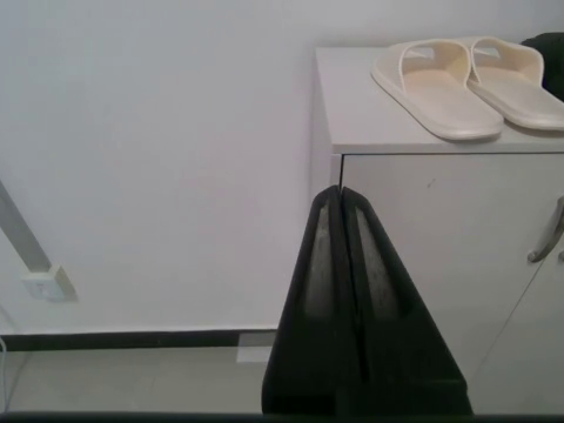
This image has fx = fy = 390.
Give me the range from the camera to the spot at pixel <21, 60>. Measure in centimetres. 62.4 centimetres.
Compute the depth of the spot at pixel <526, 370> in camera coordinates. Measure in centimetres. 65.5 centimetres.
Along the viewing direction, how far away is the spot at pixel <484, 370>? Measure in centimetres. 65.1 centimetres.
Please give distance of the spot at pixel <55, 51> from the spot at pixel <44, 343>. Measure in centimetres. 80.1 centimetres.
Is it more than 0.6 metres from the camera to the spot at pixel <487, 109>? Nope.
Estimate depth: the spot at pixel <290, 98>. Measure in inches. 25.7 inches.
